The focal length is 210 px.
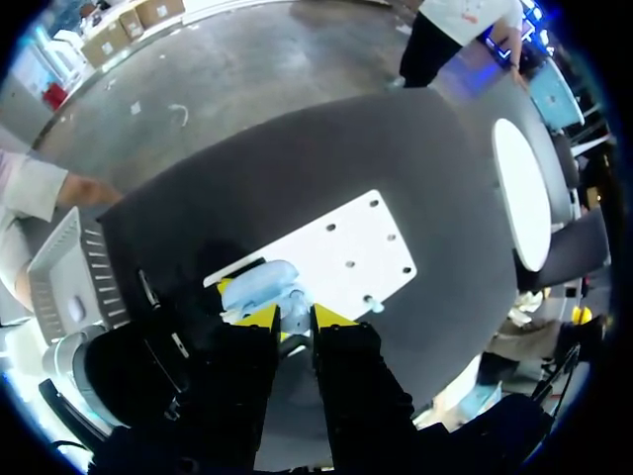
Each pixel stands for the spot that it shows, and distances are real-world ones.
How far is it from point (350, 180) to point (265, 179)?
0.130m

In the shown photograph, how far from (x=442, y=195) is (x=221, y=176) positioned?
0.394m

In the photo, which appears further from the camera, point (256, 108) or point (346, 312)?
point (256, 108)

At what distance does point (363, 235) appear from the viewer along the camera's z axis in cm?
30.0

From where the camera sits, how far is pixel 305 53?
120.0cm

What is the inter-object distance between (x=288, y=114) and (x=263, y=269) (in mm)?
303

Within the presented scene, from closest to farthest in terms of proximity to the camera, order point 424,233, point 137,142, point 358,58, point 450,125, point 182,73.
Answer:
1. point 424,233
2. point 450,125
3. point 137,142
4. point 182,73
5. point 358,58

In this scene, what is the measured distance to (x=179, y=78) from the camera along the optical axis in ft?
3.557

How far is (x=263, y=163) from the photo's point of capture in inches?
11.87

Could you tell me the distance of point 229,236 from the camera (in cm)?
28.2

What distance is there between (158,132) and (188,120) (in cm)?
22.8

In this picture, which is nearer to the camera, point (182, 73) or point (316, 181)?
point (316, 181)

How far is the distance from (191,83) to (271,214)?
1537 mm

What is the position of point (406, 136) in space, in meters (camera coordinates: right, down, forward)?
(0.197, -0.183, 0.342)

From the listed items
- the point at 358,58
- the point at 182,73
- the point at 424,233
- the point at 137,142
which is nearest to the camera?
the point at 424,233

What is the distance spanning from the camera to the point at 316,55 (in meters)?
1.205

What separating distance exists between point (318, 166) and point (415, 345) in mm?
352

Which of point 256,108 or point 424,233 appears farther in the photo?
point 256,108

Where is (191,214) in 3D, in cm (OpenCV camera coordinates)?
(-16.6, -2.4, 27.8)

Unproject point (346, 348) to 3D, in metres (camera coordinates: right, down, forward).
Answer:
(0.018, 0.049, 0.075)

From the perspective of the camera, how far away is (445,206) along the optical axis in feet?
1.094

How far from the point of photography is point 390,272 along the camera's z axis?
29.9cm

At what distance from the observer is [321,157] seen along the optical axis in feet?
1.030
